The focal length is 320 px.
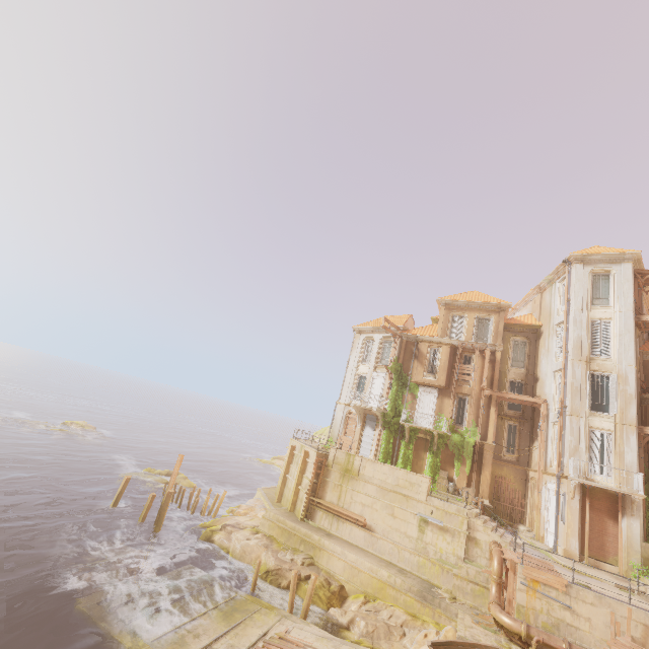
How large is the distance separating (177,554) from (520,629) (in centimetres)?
2112

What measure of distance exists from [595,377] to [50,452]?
54.5 meters

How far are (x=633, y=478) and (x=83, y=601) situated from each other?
30.2 metres

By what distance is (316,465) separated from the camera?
25.9m

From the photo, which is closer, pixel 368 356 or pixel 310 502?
pixel 310 502

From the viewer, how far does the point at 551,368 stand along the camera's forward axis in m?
25.7

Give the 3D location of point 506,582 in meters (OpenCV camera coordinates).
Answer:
(9.65, 13.68, 17.20)

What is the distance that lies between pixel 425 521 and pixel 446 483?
18.0 ft

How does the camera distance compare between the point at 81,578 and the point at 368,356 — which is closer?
the point at 81,578

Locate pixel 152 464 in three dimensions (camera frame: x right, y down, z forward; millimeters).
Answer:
(-23836, 19477, 45000)

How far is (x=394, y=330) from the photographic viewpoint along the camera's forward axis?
107ft

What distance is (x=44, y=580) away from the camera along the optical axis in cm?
1680

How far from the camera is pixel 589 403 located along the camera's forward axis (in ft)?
70.8

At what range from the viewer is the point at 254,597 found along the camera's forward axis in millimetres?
18375

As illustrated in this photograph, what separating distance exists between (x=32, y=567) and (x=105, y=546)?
3.93 meters

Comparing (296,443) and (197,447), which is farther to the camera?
(197,447)

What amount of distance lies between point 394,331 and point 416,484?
14.7 meters

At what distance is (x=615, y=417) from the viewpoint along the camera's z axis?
20.8m

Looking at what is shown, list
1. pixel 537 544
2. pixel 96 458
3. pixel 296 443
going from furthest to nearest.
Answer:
pixel 96 458 > pixel 296 443 > pixel 537 544

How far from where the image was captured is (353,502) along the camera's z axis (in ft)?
78.6

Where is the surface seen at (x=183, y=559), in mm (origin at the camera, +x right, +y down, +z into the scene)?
(-9809, 16277, 22500)

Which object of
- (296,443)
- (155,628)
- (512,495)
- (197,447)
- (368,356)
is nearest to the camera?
(155,628)

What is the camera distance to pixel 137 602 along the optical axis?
15.8m
